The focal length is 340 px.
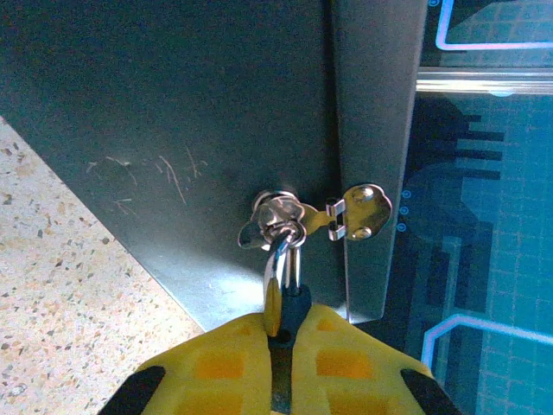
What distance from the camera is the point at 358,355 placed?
6.8 cm

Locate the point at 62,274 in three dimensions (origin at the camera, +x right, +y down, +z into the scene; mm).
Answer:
(-86, 27, 135)

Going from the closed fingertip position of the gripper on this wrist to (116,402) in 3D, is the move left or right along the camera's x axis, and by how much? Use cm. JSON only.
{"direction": "left", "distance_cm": 2.7}

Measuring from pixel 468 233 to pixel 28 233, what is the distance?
717mm

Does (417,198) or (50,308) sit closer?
(50,308)

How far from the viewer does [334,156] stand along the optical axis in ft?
0.247

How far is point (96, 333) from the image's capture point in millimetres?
155

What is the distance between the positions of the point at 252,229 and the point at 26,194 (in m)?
0.089

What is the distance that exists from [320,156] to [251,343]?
0.043m

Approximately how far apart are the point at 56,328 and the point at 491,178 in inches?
29.97

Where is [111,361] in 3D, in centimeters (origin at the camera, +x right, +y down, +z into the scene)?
(-8.2, 7.7, 16.6)

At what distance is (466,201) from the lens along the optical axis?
67.9cm

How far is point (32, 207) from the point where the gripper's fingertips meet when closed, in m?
0.099

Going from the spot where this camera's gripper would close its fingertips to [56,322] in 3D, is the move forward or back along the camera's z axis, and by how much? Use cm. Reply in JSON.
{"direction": "forward", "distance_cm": 4.2}

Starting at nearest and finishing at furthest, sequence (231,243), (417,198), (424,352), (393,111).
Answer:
(393,111) → (231,243) → (424,352) → (417,198)

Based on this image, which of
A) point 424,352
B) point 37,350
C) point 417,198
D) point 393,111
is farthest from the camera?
point 417,198

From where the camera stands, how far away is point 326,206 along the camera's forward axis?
3.37 inches

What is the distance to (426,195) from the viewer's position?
0.706 meters

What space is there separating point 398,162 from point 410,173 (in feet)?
2.322

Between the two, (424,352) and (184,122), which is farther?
(424,352)

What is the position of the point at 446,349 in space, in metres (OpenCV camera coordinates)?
(0.314, 0.264, 0.616)

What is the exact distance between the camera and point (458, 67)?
2.379ft

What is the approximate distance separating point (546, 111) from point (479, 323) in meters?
0.452

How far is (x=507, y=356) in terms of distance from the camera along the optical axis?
58.6cm

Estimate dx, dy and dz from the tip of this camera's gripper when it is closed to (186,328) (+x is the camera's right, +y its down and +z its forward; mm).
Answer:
(-62, 48, 133)

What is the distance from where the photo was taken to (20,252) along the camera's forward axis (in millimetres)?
118
